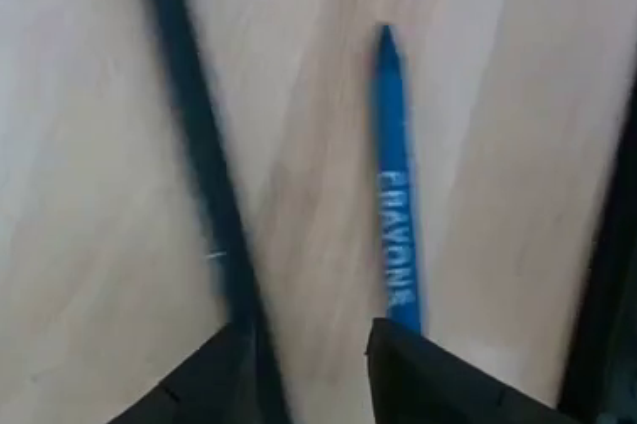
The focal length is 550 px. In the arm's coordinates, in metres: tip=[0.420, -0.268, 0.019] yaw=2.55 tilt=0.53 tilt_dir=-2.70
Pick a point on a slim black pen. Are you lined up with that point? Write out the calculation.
Slim black pen: at (222, 232)
Going straight down, the gripper lands at: (282, 343)
Gap right in the image ≈ -0.015 m
Gap up in the image ≈ 0.025 m
Image right, in the arm's axes = (cos(yaw), sin(yaw)) = (cos(2.55), sin(2.55)) = (-0.830, 0.558)
Image up, in the arm's axes = (-sin(yaw), cos(yaw)) = (-0.558, -0.830)
Move = gap right × image right + gap up × image up = -0.015 × (-0.830, 0.558) + 0.025 × (-0.558, -0.830) = (-0.002, -0.029) m
New position = tip + move = (0.420, -0.268) + (-0.002, -0.029) = (0.418, -0.297) m
Length of the move = √((-0.002)² + (-0.029)²) = 0.029 m
Lined up (within 0.02 m)? 0.029 ≥ 0.02, so no
